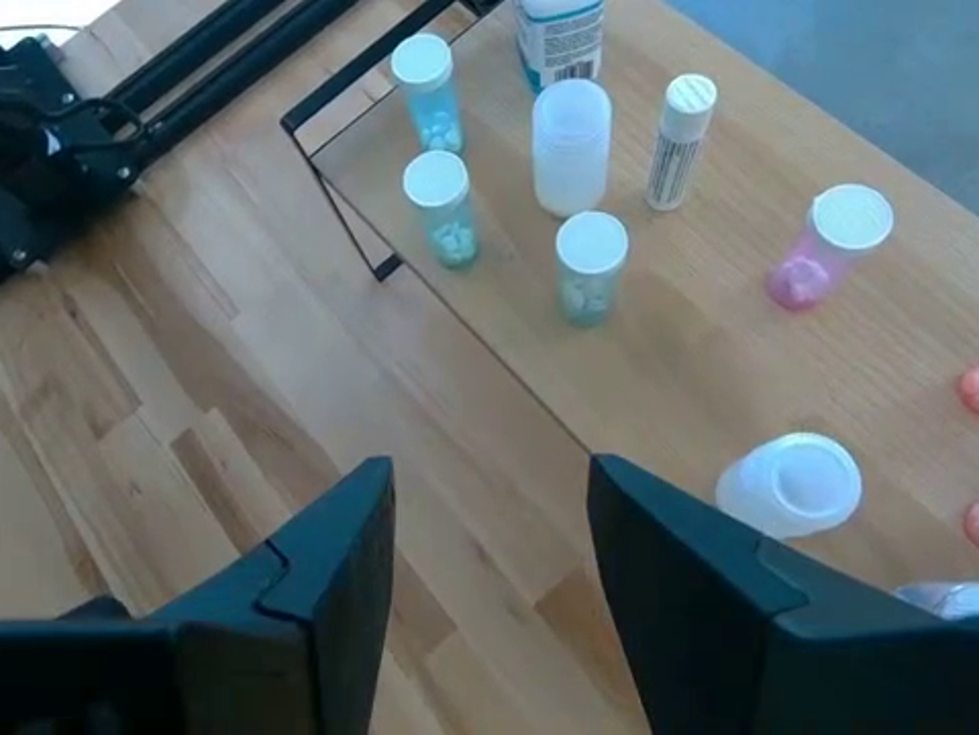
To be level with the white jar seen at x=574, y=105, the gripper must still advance 19.3 centimeters.
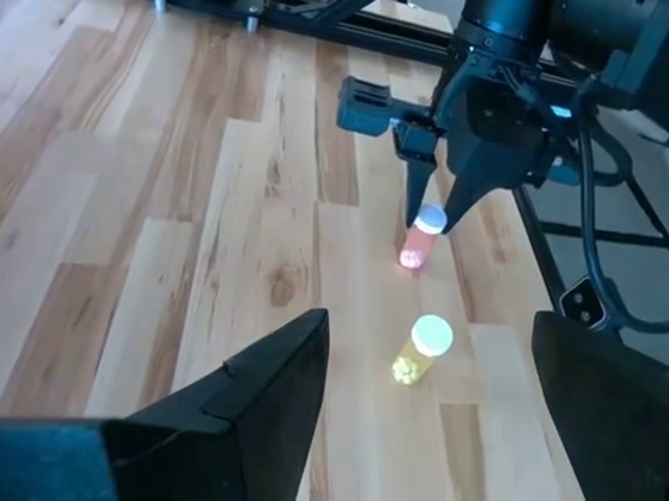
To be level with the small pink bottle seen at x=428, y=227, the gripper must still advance 25.3 centimeters.
